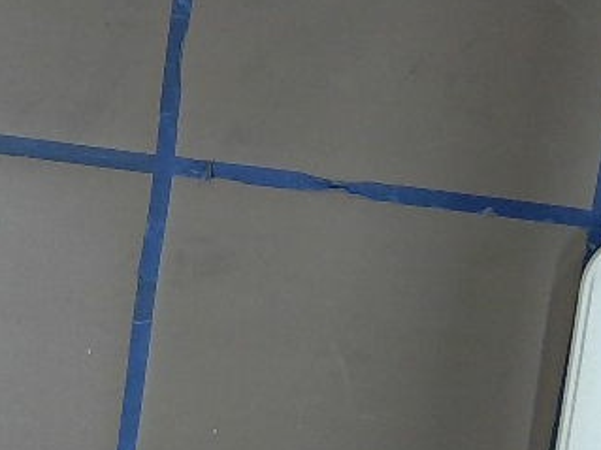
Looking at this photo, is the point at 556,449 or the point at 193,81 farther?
the point at 556,449

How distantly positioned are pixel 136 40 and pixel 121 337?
6.17 inches

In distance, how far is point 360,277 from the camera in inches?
18.78

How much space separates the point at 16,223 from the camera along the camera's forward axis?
44.6 cm

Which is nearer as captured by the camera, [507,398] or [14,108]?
[14,108]

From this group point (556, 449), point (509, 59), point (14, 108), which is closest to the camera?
point (14, 108)

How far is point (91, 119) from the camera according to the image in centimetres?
44.5

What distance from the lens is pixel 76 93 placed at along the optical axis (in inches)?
17.39

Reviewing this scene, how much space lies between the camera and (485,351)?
49.2cm

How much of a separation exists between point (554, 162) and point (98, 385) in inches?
10.72

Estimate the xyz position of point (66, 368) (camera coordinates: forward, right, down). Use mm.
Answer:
(461, -124, 76)

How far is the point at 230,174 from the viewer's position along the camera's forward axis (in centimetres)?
45.9

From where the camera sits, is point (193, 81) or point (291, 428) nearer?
point (193, 81)

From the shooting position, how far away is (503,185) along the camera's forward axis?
1.577ft

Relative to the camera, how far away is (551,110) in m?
0.478

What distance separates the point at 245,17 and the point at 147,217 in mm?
116

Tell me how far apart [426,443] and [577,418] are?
0.279 ft

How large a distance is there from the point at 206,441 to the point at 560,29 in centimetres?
29.1

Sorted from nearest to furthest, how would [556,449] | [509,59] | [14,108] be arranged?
[14,108] → [509,59] → [556,449]

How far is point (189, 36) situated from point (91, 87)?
5.7cm

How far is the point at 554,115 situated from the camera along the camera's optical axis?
18.86 inches

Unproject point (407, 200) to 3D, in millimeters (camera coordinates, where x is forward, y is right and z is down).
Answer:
(474, 57, -13)

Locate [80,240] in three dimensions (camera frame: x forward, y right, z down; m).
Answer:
(0.452, -0.115, 0.008)
